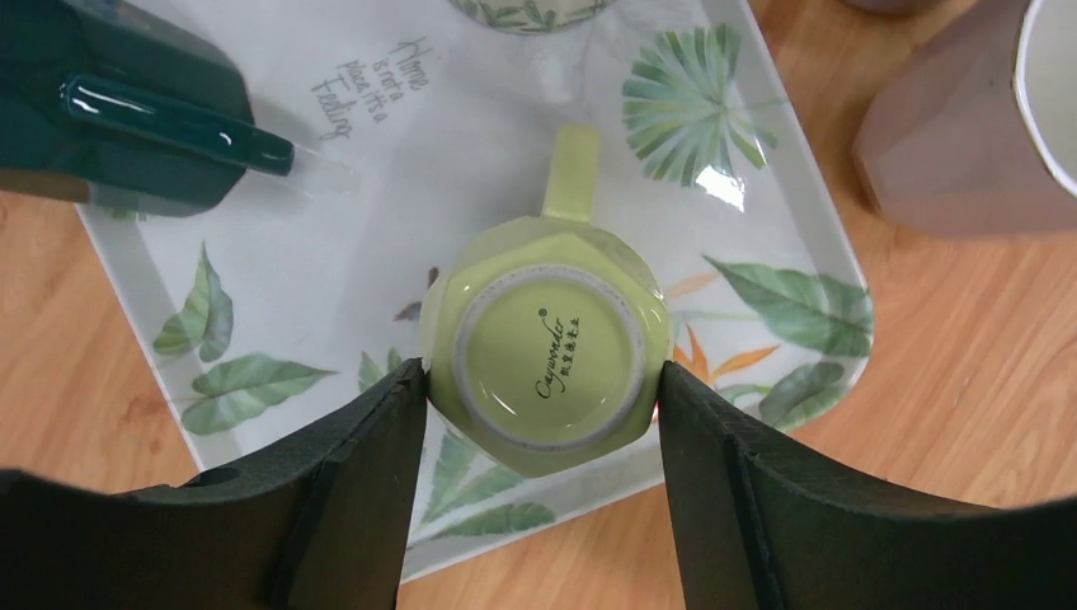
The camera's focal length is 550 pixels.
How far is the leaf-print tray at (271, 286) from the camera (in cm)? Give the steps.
Actual size ≈ 33.0 cm
Edge pixels: (93, 239), (826, 190)
Size in the image = √((826 − 93)² + (239 − 190)²) = 735 px
Depth = focal length × actual size ÷ size in the image = 550 × 33.0 ÷ 735 = 24.7 cm
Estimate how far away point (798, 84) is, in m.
0.241
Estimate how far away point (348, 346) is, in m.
0.260
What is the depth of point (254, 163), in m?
0.212
